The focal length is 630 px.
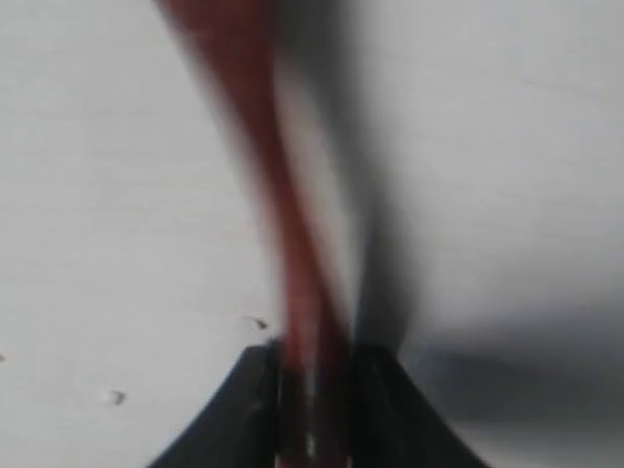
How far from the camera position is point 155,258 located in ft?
0.37

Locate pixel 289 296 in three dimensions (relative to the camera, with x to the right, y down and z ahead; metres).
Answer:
(-0.004, 0.010, 0.105)

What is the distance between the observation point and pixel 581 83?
0.09 metres

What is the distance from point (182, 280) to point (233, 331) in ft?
0.05

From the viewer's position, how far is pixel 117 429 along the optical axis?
0.466ft

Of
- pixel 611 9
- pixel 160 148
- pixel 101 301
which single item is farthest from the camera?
pixel 101 301

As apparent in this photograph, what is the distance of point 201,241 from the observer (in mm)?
109

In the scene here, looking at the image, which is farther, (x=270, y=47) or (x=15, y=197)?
(x=15, y=197)

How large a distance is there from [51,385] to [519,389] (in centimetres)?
9.6

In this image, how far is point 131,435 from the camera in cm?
14.3

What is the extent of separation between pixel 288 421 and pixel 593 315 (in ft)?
0.18

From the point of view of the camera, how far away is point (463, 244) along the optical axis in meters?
0.10

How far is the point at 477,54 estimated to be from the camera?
0.279 ft

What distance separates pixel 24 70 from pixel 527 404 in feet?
0.34

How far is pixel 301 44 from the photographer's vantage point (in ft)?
0.29

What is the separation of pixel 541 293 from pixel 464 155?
0.03 meters

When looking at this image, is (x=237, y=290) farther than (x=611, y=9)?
Yes

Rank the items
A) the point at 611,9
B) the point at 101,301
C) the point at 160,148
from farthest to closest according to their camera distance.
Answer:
1. the point at 101,301
2. the point at 160,148
3. the point at 611,9

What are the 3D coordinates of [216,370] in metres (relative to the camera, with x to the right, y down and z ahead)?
(-0.019, 0.027, 0.127)

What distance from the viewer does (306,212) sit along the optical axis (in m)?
0.10

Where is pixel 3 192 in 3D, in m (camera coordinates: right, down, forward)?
(-0.053, -0.007, 0.110)

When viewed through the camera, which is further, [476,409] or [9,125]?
[476,409]
